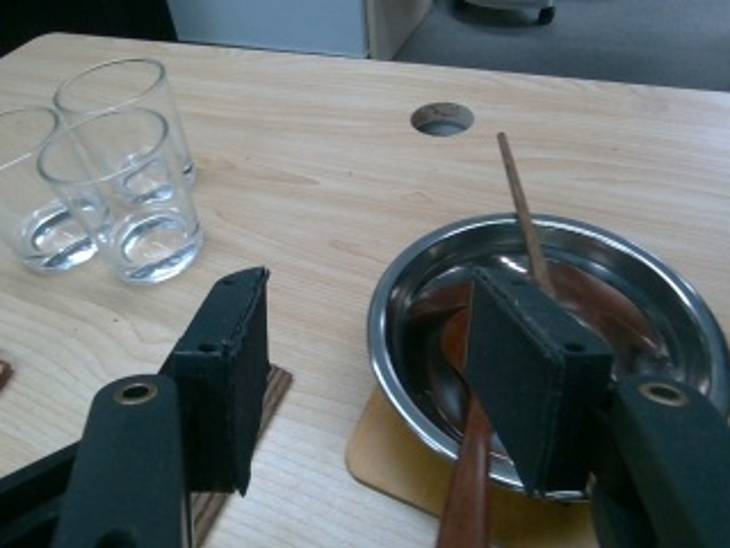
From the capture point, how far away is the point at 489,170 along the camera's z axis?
355 millimetres

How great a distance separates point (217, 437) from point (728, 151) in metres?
0.397

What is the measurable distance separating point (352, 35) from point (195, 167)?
4.454ft

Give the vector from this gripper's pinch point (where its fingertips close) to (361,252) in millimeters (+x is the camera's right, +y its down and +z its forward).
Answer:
(-3, -20, 198)

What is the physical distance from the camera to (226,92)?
18.15 inches

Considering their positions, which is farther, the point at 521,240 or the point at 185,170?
the point at 185,170

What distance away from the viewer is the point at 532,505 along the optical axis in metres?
0.205

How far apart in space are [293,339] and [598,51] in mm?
1724

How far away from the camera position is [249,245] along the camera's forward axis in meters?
0.321

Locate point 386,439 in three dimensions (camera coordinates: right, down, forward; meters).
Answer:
(0.009, 0.075, 0.226)

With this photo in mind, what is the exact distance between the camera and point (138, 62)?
0.333 m

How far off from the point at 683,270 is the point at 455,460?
0.636ft

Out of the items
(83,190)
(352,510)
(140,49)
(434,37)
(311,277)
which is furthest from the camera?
(434,37)

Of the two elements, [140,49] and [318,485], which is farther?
[140,49]

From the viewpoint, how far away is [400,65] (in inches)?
18.40

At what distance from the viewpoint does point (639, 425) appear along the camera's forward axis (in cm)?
6.4

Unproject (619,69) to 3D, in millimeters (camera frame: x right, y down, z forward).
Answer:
(757, -612, 1537)

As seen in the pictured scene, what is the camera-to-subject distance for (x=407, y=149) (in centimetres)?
37.8

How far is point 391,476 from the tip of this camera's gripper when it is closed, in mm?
131

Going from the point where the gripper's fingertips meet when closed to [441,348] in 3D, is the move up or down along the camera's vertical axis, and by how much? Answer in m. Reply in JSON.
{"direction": "down", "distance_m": 0.028}

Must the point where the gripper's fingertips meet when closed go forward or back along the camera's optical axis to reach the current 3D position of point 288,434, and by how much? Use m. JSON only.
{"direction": "forward", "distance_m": 0.121}

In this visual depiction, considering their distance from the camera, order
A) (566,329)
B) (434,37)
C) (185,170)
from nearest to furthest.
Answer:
(566,329), (185,170), (434,37)

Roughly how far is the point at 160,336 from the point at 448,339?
0.161 m

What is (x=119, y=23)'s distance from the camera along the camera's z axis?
1.436 meters

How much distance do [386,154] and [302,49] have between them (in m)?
1.436

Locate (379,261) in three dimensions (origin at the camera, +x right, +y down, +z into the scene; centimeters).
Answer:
(0.8, -0.8, 30.4)

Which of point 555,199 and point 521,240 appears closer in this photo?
point 521,240
